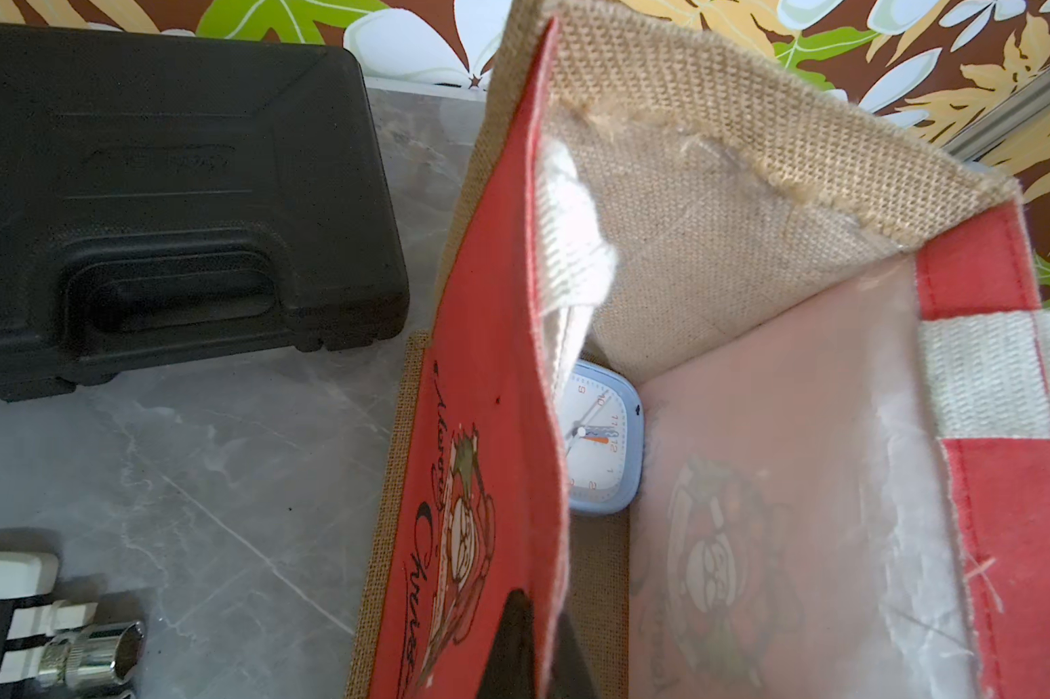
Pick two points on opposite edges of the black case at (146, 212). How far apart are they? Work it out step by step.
Real span ≈ 18.7 cm
Edge pixels: (146, 34), (146, 368)
Span in pixels = 368 − 34 = 334 px
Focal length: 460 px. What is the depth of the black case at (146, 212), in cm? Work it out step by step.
Depth = focal length × real span ÷ span in pixels = 460 × 18.7 ÷ 334 = 25.8 cm
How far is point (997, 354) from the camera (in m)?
0.146
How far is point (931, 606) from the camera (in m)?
0.149
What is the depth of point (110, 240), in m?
0.227
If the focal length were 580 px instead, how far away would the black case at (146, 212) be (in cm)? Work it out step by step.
Depth = focal length × real span ÷ span in pixels = 580 × 18.7 ÷ 334 = 32.5 cm
